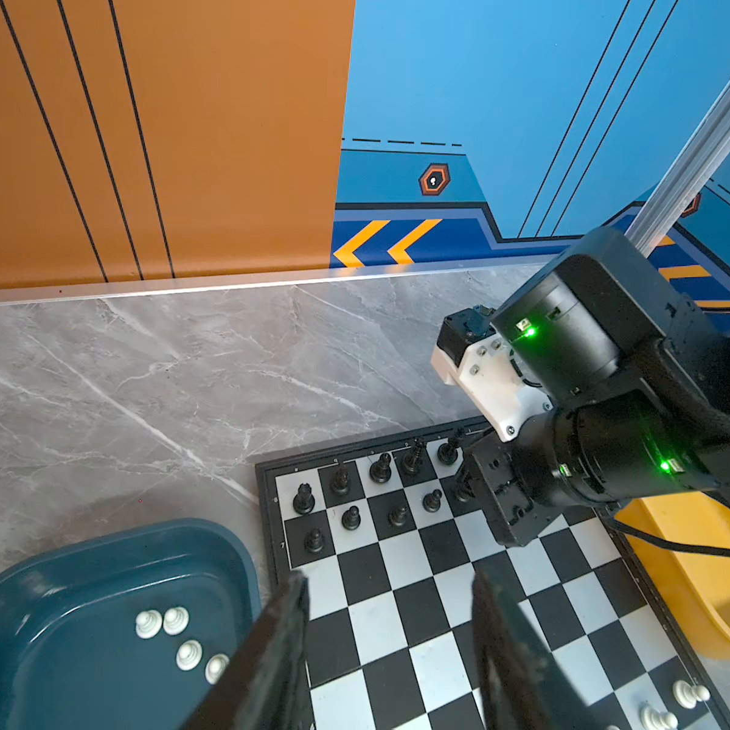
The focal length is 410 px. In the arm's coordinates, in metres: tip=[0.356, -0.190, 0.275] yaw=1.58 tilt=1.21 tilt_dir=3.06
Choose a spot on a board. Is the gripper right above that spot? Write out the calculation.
Board: at (391, 655)
Going straight down, the gripper lands at: (305, 702)
Offset right in the picture ≈ 0.056 m
Offset up in the picture ≈ 0.023 m
Picture right, in the arm's axes = (cos(yaw), sin(yaw)) = (cos(1.58), sin(1.58)) = (-0.009, 1.000)
Picture up, in the arm's axes = (-sin(yaw), cos(yaw)) = (-1.000, -0.009)
Move = offset right · picture right + offset up · picture up = 0.056 · (-0.009, 1.000) + 0.023 · (-1.000, -0.009) = (-0.024, 0.056) m
Goal = tip + move = (0.356, -0.190) + (-0.024, 0.056) = (0.332, -0.134) m
Length of the move = √((-0.024)² + 0.056²) = 0.061 m
Lined up (within 0.02 m)? 0.061 ≥ 0.02, so no
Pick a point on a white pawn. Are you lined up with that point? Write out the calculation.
White pawn: at (687, 693)
Going straight down, the gripper lands at: (305, 702)
Offset right in the picture ≈ 0.284 m
Offset up in the picture ≈ 0.003 m
Picture right, in the arm's axes = (cos(yaw), sin(yaw)) = (cos(1.58), sin(1.58)) = (-0.009, 1.000)
Picture up, in the arm's axes = (-sin(yaw), cos(yaw)) = (-1.000, -0.009)
Move = offset right · picture right + offset up · picture up = 0.284 · (-0.009, 1.000) + 0.003 · (-1.000, -0.009) = (-0.006, 0.284) m
Goal = tip + move = (0.356, -0.190) + (-0.006, 0.284) = (0.350, 0.094) m
Length of the move = √((-0.006)² + 0.284²) = 0.284 m
Lined up (within 0.02 m)? 0.284 ≥ 0.02, so no
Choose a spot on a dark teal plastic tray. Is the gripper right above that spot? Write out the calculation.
Dark teal plastic tray: at (38, 657)
Going straight down, the gripper lands at: (305, 702)
Offset right in the picture ≈ -0.174 m
Offset up in the picture ≈ 0.021 m
Picture right, in the arm's axes = (cos(yaw), sin(yaw)) = (cos(1.58), sin(1.58)) = (-0.009, 1.000)
Picture up, in the arm's axes = (-sin(yaw), cos(yaw)) = (-1.000, -0.009)
Move = offset right · picture right + offset up · picture up = -0.174 · (-0.009, 1.000) + 0.021 · (-1.000, -0.009) = (-0.019, -0.174) m
Goal = tip + move = (0.356, -0.190) + (-0.019, -0.174) = (0.337, -0.364) m
Length of the move = √((-0.019)² + (-0.174)²) = 0.175 m
Lined up (within 0.02 m)? 0.175 ≥ 0.02, so no
